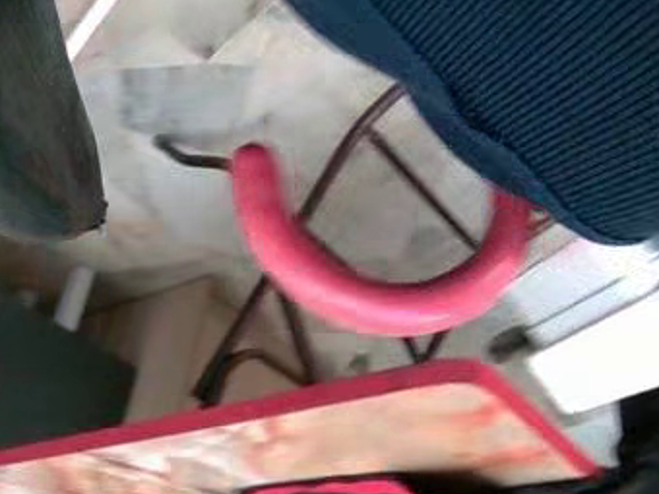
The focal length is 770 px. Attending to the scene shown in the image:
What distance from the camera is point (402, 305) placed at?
0.128 meters

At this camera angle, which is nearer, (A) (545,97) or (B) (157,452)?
(A) (545,97)

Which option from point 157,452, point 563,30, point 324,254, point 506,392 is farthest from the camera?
point 157,452

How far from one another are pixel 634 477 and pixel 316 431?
271 millimetres

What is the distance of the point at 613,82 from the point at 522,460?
0.558 meters

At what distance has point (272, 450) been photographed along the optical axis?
631mm

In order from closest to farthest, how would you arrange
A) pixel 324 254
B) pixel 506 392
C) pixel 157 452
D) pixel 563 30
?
1. pixel 563 30
2. pixel 324 254
3. pixel 506 392
4. pixel 157 452

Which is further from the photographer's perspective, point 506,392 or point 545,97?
point 506,392

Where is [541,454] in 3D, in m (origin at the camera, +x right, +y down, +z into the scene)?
(0.161, 0.158, 0.584)

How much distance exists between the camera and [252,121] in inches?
47.42

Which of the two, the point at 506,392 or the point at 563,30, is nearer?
the point at 563,30

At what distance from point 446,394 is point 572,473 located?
0.549 feet

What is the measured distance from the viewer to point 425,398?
528 millimetres

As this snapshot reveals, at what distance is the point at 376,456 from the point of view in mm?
619

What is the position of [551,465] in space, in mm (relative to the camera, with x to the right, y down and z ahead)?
(174, 173, 603)

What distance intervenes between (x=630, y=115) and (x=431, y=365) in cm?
44.9

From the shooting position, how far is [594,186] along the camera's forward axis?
0.092m

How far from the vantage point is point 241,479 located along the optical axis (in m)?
0.698

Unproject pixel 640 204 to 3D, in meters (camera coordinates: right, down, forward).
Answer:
(0.036, -0.005, 0.092)

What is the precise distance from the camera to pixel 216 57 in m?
1.112

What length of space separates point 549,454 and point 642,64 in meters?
0.548

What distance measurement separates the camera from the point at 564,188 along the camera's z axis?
0.309 feet

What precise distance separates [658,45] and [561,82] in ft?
0.034
